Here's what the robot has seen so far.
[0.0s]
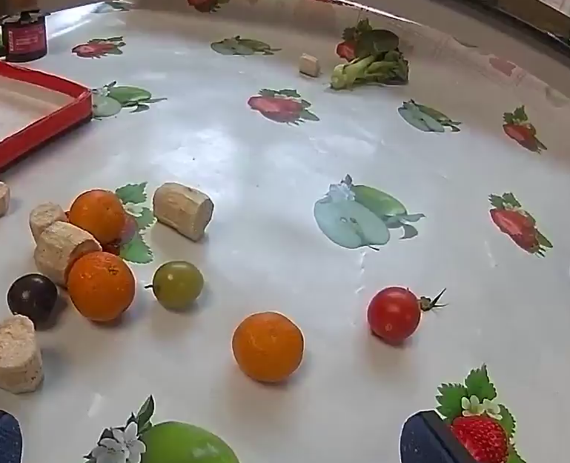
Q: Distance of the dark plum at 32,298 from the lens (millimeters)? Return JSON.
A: {"estimate_mm": 205}
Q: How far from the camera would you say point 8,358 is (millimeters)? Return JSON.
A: {"estimate_mm": 167}
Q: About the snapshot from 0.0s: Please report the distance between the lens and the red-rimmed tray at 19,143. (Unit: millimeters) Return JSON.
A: {"estimate_mm": 303}
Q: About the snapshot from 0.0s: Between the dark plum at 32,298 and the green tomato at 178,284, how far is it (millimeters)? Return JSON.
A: {"estimate_mm": 78}
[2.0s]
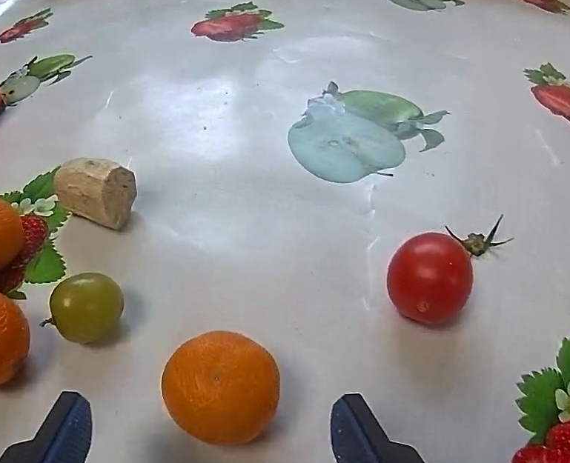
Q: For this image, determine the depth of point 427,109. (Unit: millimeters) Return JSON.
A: {"estimate_mm": 255}
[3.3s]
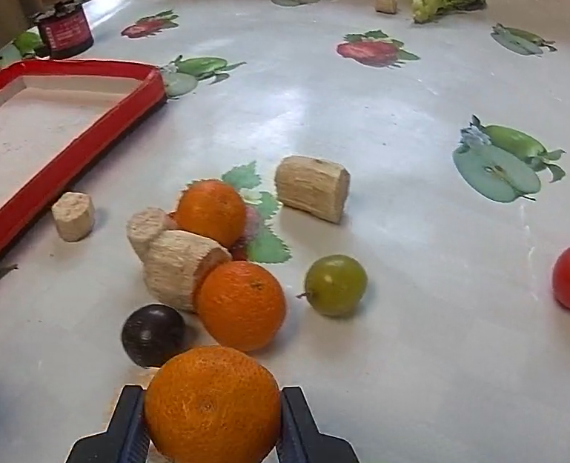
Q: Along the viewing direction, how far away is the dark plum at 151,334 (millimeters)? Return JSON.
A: {"estimate_mm": 171}
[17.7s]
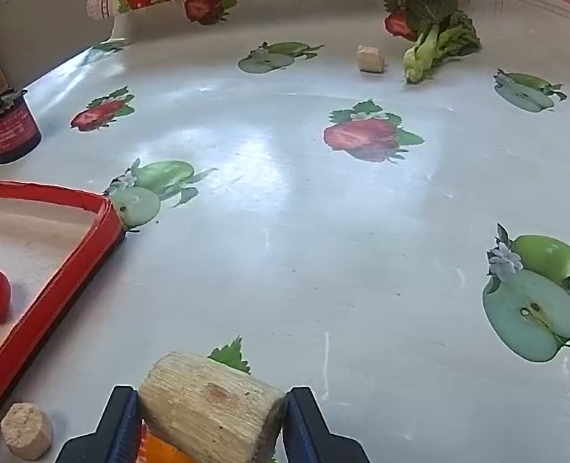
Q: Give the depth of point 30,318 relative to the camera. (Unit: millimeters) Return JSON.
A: {"estimate_mm": 201}
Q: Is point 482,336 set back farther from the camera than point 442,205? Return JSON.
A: {"estimate": false}
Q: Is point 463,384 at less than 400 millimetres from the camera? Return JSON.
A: {"estimate": true}
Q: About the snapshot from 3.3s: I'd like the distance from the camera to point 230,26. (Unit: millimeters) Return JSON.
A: {"estimate_mm": 453}
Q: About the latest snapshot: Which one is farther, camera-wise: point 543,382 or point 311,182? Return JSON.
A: {"estimate": "point 311,182"}
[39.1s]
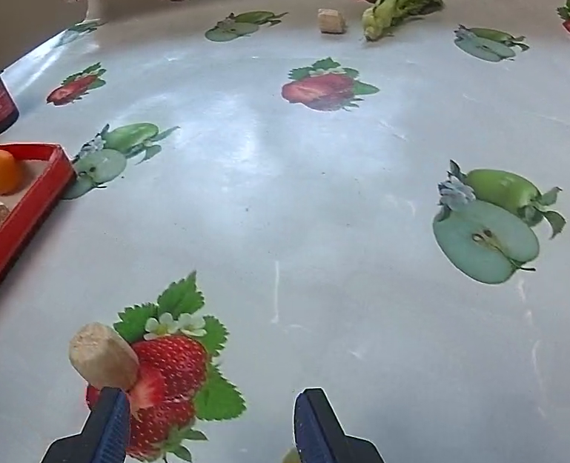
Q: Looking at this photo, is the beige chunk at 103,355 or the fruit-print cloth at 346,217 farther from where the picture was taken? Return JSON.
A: {"estimate": "fruit-print cloth"}
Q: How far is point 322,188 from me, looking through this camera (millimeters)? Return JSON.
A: {"estimate_mm": 264}
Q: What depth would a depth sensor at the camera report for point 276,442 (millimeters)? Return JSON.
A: {"estimate_mm": 163}
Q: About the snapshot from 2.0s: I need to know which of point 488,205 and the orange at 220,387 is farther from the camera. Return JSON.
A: {"estimate": "point 488,205"}
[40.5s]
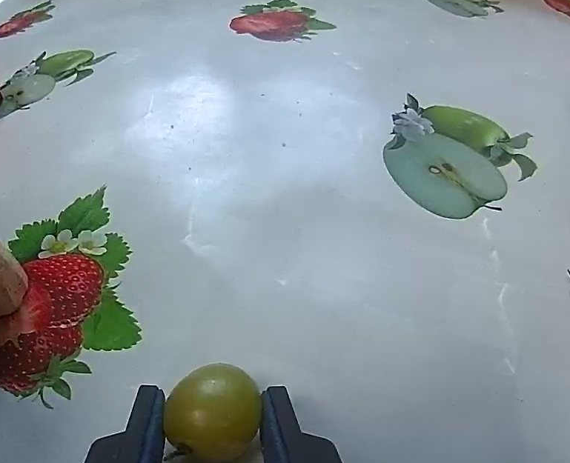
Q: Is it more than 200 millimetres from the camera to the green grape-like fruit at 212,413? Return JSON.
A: {"estimate": false}
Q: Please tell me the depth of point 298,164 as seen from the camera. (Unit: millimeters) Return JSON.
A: {"estimate_mm": 201}
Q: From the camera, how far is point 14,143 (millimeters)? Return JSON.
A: {"estimate_mm": 219}
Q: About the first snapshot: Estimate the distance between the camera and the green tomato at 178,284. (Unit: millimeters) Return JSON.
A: {"estimate_mm": 236}
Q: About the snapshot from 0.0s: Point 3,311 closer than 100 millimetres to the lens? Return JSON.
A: {"estimate": false}
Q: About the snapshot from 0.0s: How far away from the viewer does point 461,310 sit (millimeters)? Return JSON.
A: {"estimate_mm": 296}
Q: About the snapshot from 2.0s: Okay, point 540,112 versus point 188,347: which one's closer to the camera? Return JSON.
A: {"estimate": "point 188,347"}
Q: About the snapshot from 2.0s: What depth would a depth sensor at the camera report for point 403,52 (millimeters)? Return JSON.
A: {"estimate_mm": 306}
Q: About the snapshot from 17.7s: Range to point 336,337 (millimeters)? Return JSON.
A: {"estimate_mm": 212}
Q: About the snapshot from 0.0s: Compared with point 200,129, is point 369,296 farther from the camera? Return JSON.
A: {"estimate": false}
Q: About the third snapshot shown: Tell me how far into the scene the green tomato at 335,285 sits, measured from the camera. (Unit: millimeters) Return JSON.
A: {"estimate_mm": 188}
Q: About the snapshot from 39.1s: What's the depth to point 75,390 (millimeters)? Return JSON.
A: {"estimate_mm": 186}
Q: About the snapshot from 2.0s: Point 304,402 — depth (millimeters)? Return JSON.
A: {"estimate_mm": 142}
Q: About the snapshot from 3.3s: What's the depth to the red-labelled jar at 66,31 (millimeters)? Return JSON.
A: {"estimate_mm": 433}
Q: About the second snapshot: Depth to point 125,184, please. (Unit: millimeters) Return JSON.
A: {"estimate_mm": 190}
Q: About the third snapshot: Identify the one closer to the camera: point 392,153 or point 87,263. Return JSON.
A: {"estimate": "point 87,263"}
